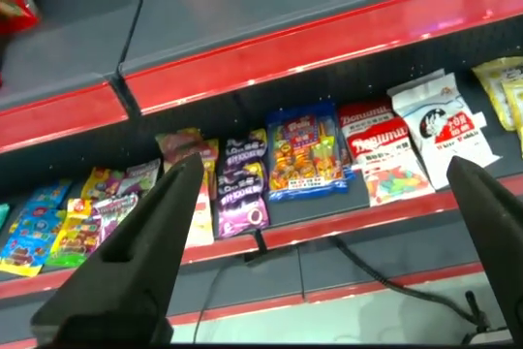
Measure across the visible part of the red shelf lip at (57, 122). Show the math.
True size ≈ 4.1 cm
Edges: (50, 98), (61, 137)
Size in the image = √((61 - 50)² + (137 - 98)²) = 41 px
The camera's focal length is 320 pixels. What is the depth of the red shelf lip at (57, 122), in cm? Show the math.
Depth = focal length · true size / size in the image = 320 · 4.1 / 41 = 32.0 cm
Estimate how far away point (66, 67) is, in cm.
34.8
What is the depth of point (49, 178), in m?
0.86
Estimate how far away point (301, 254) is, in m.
1.01
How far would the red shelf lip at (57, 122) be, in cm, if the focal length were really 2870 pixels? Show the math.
Depth = focal length · true size / size in the image = 2870 · 4.1 / 41 = 287.0 cm
